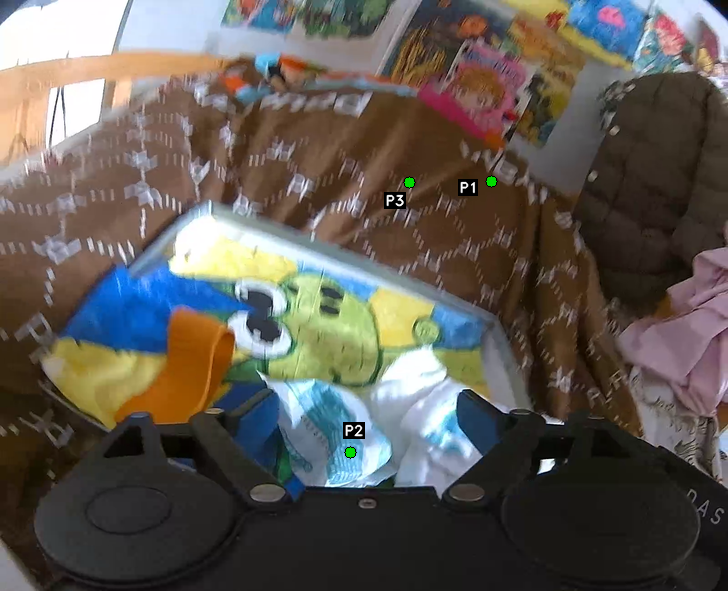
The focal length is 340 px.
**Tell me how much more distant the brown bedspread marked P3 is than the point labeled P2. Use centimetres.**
27.3 centimeters

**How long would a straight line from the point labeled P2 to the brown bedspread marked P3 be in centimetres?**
38.5 centimeters

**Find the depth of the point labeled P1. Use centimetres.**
51.3 centimeters

